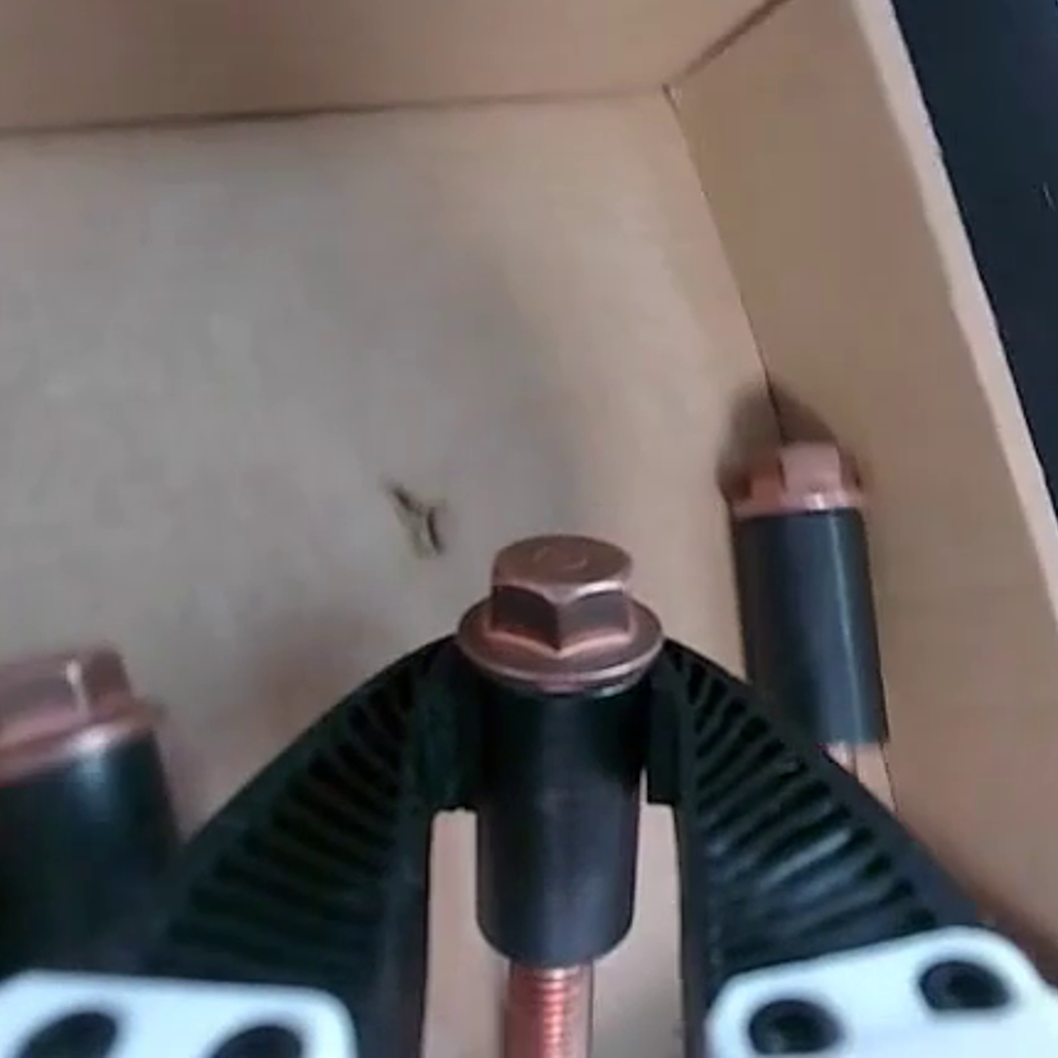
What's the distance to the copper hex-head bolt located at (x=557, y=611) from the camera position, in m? It's roughly 0.110 meters from the lens.
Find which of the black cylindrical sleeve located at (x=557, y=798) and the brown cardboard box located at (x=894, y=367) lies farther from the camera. My answer is the brown cardboard box.
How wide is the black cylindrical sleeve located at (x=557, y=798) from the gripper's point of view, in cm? Close to 1.7 centimeters.
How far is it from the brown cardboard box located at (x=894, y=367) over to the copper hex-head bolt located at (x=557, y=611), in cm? It's about 7.8 centimeters.
